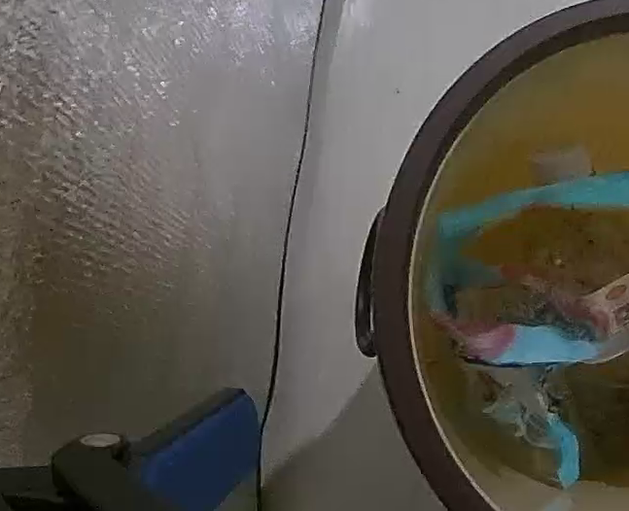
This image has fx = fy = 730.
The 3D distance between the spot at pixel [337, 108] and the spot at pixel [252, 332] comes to 19.2 centimeters.
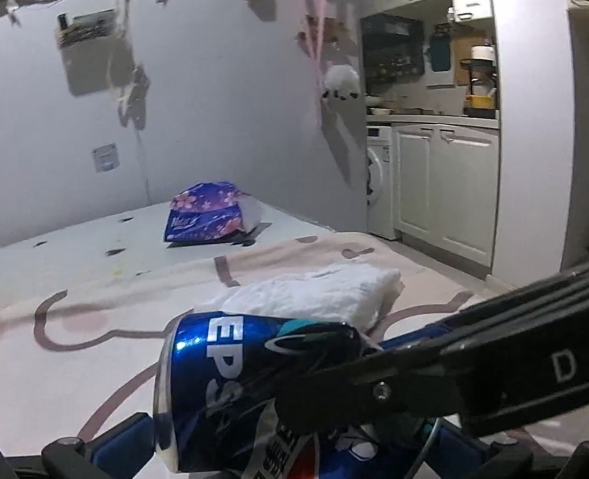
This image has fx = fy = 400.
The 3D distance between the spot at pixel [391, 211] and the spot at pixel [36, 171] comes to 235.5 centimeters.
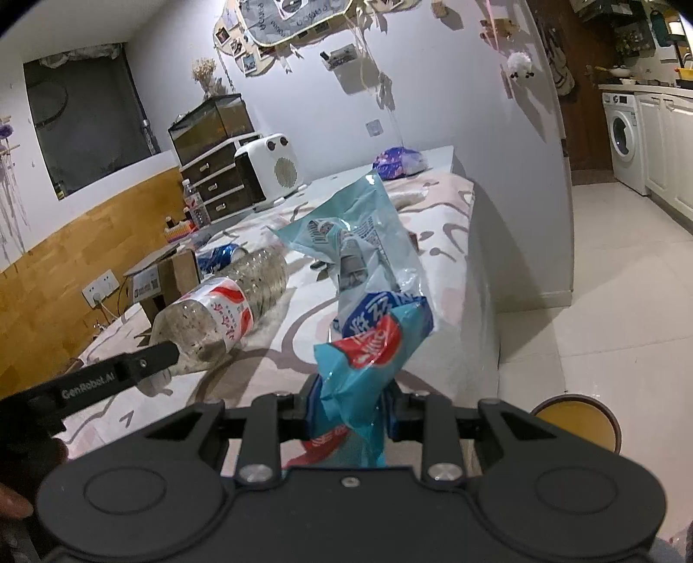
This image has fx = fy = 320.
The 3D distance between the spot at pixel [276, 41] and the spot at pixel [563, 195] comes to 124.2 centimeters.
